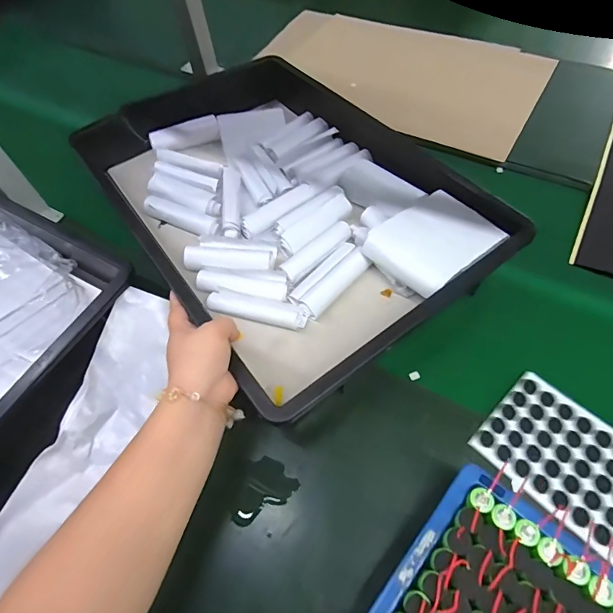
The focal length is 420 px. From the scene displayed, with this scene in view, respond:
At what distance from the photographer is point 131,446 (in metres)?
0.352

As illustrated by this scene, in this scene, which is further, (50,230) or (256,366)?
(50,230)

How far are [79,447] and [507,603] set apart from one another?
0.420m

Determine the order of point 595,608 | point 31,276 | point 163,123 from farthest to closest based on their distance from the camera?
point 163,123 > point 31,276 > point 595,608

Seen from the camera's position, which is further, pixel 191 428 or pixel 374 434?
pixel 374 434

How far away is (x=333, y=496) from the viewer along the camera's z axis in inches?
17.01

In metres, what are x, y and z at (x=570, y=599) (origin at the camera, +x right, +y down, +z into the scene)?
(0.187, 0.207, 0.297)

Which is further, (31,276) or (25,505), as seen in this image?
(31,276)

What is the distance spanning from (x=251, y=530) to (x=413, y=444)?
0.197 metres

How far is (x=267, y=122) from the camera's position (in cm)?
72.3

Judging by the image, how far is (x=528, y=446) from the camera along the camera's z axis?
1.389 feet

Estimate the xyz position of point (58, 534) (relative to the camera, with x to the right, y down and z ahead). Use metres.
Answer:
(-0.187, 0.172, 0.317)

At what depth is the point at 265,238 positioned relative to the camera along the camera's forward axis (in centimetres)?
58.4

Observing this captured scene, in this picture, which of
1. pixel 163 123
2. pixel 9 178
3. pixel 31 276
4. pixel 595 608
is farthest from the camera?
pixel 163 123

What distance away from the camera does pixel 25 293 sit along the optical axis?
0.527m

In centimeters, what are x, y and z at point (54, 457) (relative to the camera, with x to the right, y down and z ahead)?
(-26.3, 15.8, 43.9)

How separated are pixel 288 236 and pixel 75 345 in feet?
0.936

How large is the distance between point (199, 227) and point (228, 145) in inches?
7.81

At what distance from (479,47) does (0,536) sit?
43.81 inches

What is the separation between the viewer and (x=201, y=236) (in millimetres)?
582

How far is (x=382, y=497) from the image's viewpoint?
17.74 inches

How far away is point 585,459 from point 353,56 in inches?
36.30

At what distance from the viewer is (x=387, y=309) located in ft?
1.693
